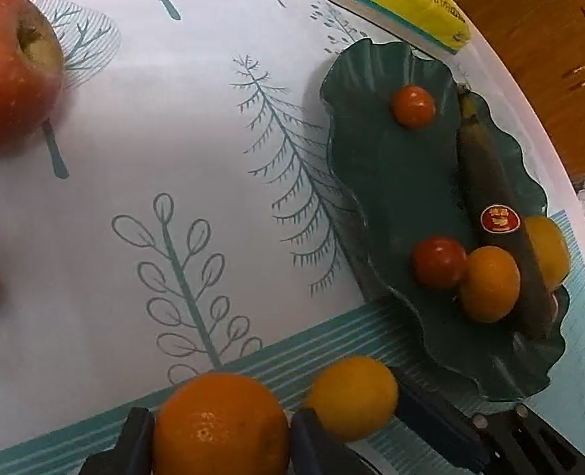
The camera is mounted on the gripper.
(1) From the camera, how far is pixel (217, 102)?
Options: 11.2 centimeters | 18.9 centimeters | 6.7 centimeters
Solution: 18.9 centimeters
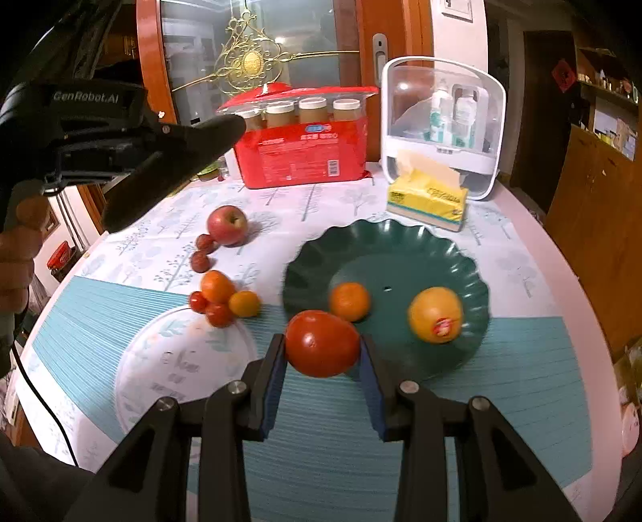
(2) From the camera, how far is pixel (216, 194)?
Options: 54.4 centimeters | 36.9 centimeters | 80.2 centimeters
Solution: 54.4 centimeters
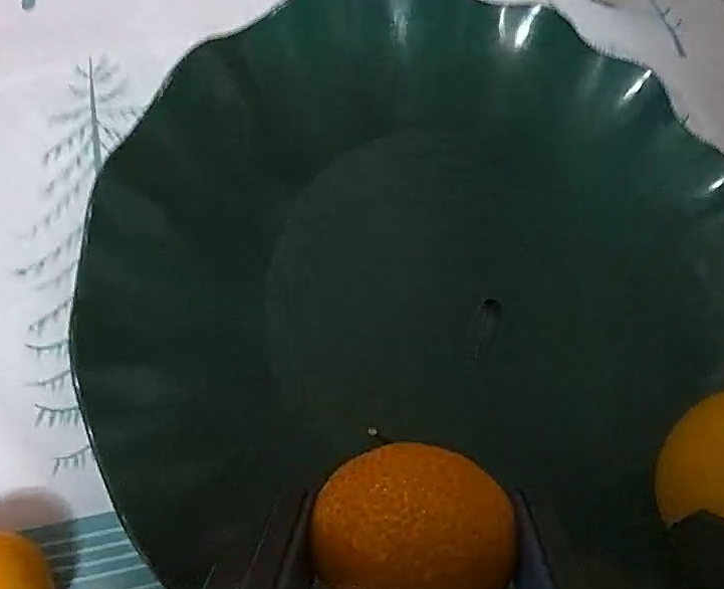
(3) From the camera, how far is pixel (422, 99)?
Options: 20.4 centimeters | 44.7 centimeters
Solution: 20.4 centimeters
